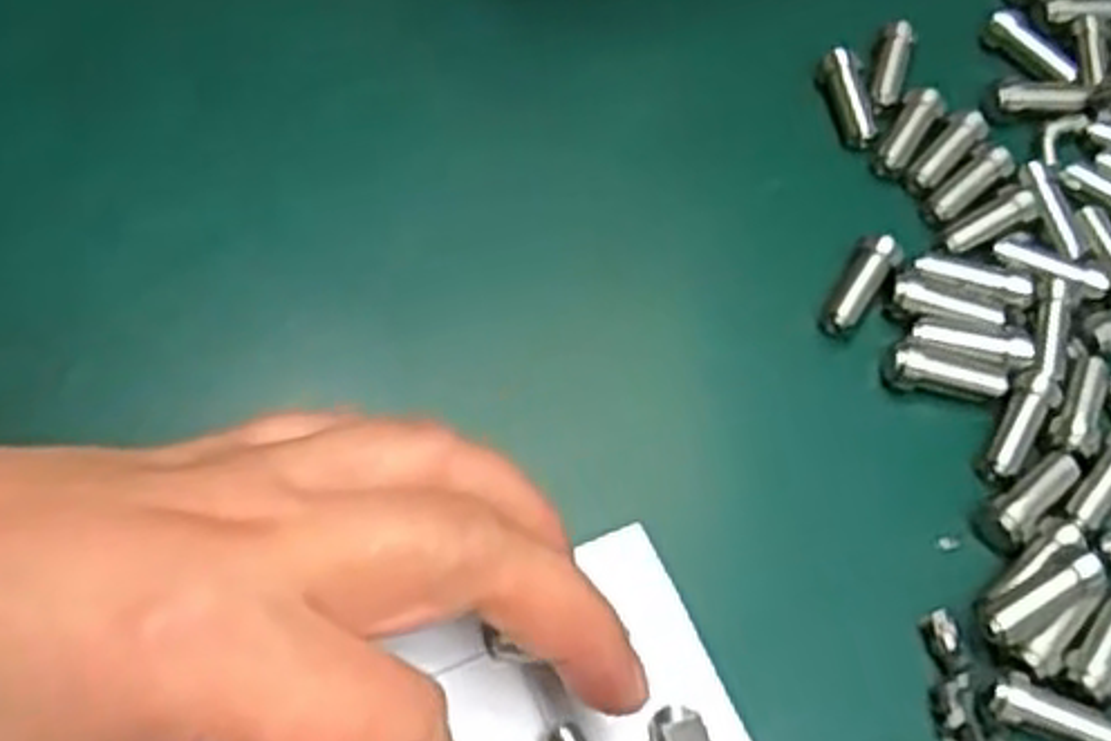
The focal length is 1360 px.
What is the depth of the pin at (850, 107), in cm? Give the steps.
Endpoints: (831, 49), (865, 152)
Actual size ≈ 2.9 cm
Size in pixels = √((865 − 831)² + (152 − 49)²) = 108 px
Depth = focal length × actual size / size in pixels = 1360 × 2.9 / 108 = 36.5 cm
